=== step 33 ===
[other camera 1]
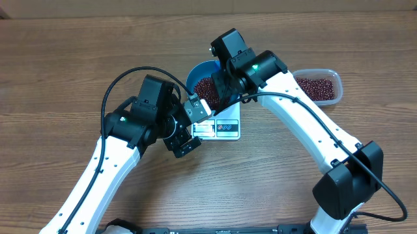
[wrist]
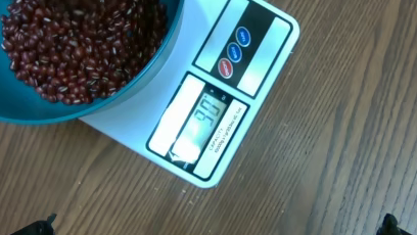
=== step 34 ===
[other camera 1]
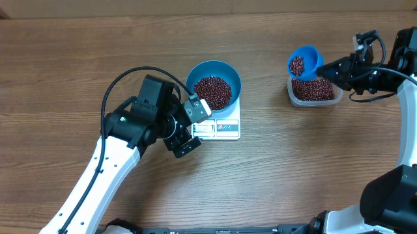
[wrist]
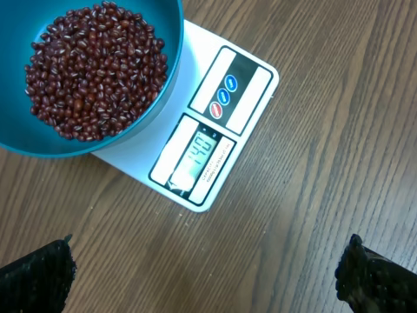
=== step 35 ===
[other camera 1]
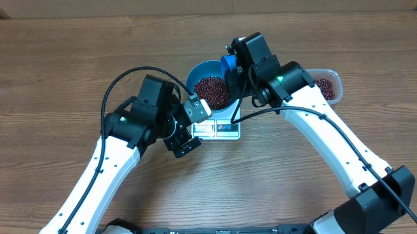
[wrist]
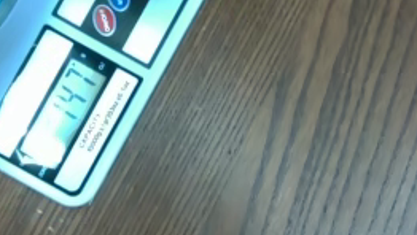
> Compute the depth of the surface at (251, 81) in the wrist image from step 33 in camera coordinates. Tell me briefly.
Close to 25.8cm.
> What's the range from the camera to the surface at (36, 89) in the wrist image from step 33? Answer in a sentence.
Its depth is about 23.7cm.
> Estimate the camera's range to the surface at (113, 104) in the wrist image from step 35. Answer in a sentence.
That's 24.9cm.
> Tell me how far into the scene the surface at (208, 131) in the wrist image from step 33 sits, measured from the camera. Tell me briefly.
Roughly 25.6cm from the viewpoint.
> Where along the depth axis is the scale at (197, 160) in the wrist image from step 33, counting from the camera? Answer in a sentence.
The scale at (197, 160) in the wrist image from step 33 sits about 25.4cm away.
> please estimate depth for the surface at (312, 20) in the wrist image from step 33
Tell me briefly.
Approximately 27.6cm.
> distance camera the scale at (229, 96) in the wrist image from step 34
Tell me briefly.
Approximately 25.8cm.
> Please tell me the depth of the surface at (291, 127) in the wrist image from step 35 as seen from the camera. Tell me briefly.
27.8cm or so.
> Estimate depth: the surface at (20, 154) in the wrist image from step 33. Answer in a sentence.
Its depth is about 28.4cm.
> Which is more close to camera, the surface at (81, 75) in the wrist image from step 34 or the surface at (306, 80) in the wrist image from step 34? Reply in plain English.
The surface at (81, 75) in the wrist image from step 34, I think.
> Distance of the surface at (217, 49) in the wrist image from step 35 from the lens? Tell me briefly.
27.5cm from the camera.
